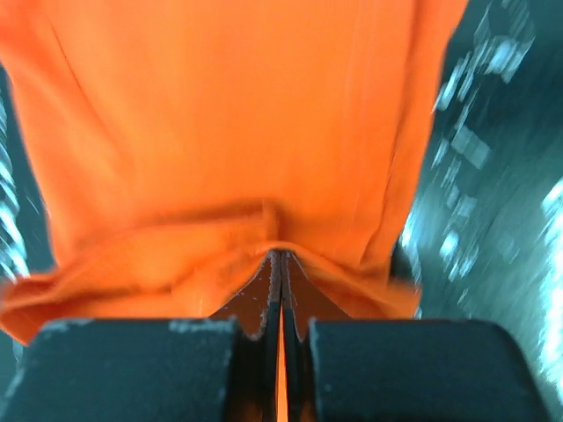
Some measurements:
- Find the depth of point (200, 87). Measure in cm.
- 16.3 centimeters
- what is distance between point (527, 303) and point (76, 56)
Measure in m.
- 0.248 meters
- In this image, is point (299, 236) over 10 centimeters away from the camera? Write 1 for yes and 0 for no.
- 1
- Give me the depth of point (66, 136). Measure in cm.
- 18.6 centimeters
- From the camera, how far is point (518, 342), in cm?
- 15.9 centimeters
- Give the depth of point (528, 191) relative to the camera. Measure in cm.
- 14.6 centimeters
